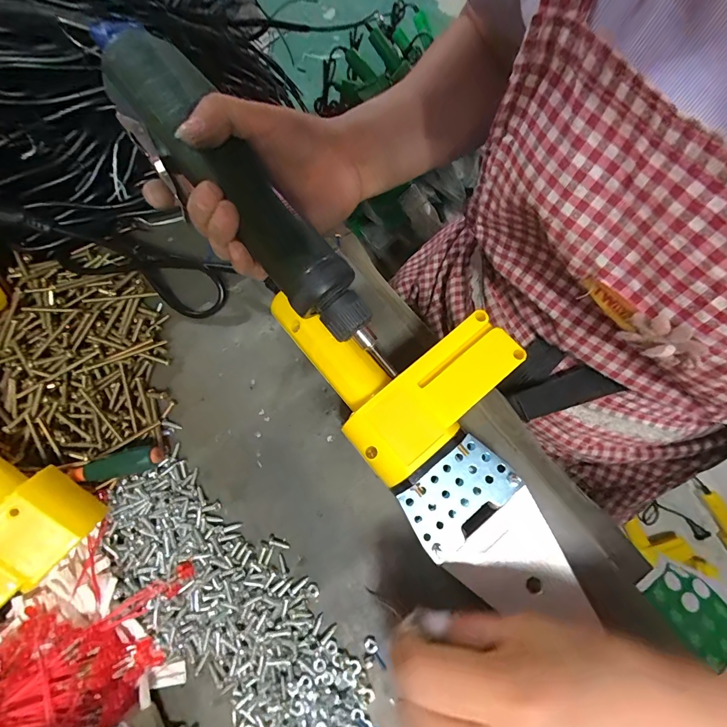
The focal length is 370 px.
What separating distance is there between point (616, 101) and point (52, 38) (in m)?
0.378

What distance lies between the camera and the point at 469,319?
232 millimetres

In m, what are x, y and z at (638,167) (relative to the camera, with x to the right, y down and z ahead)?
(0.123, -0.087, 0.165)

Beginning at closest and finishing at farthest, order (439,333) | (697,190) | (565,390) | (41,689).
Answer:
(697,190), (41,689), (565,390), (439,333)

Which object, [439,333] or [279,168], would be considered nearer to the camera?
[279,168]

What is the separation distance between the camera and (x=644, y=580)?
0.228 metres

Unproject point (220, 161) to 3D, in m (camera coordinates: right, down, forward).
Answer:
(-0.081, -0.114, 0.209)

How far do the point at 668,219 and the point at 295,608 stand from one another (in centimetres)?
28.6

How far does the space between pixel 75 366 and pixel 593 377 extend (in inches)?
14.79

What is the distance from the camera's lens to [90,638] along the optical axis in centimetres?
21.4

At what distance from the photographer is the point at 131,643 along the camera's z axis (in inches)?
8.66

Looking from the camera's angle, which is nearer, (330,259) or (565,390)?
(330,259)

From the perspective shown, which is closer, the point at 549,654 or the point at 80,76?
the point at 549,654

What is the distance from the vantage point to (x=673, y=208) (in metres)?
0.159

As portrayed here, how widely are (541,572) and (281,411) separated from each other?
0.633 feet

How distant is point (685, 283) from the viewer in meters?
0.166

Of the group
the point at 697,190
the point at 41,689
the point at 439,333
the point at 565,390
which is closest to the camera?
the point at 697,190

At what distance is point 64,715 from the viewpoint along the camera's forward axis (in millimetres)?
197

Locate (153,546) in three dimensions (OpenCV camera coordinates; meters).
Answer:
(-0.138, 0.121, 0.245)

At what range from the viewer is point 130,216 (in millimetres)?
315

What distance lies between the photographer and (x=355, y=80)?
104.4 cm

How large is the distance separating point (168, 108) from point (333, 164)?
0.096 m

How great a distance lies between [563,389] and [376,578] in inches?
7.61
